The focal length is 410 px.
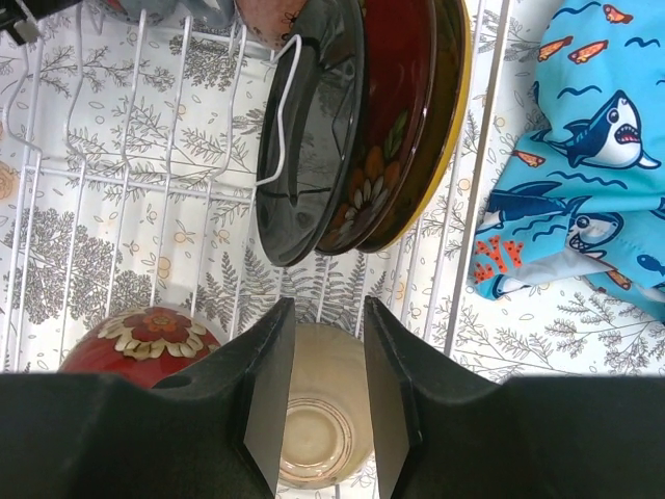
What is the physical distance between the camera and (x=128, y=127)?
1.012 ft

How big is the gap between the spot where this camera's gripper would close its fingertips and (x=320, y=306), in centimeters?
16.8

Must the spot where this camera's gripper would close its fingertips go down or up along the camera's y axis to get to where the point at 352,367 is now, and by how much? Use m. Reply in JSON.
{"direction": "down", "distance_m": 0.053}

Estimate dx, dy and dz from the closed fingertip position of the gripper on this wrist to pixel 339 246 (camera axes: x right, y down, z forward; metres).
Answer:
(0.005, -0.023, 0.067)

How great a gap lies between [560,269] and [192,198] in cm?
28.1

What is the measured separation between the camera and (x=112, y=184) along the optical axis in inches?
12.22

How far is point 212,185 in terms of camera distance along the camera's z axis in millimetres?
311

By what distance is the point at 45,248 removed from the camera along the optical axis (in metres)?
0.312

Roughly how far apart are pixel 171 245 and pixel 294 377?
146 mm

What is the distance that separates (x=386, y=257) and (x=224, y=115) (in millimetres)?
163

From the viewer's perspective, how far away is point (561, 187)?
290 millimetres

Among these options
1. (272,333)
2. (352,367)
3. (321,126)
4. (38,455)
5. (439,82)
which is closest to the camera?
(38,455)

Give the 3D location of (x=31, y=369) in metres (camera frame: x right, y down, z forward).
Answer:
(-0.236, 0.091, 0.317)

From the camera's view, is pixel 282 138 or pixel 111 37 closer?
pixel 282 138

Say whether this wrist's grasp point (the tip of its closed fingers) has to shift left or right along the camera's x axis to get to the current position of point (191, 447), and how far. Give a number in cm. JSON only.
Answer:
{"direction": "left", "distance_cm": 1.7}

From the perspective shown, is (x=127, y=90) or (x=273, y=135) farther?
(x=127, y=90)

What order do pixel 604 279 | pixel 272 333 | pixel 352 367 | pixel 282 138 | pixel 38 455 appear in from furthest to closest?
pixel 604 279 > pixel 352 367 > pixel 282 138 > pixel 272 333 > pixel 38 455

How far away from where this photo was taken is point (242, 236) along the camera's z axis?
31.4 centimetres

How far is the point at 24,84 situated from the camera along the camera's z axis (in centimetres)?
30.6

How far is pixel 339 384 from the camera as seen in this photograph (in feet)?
0.813

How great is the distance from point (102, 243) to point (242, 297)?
11.6cm

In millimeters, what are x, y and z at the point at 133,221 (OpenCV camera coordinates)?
(-153, -25, 312)

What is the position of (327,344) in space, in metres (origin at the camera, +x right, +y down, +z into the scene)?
(-0.003, 0.059, 0.266)

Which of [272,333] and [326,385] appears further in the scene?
[326,385]

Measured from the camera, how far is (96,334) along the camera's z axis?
25.7 cm

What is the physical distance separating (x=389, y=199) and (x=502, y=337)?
0.654 ft

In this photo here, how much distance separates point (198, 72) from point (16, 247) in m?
0.195
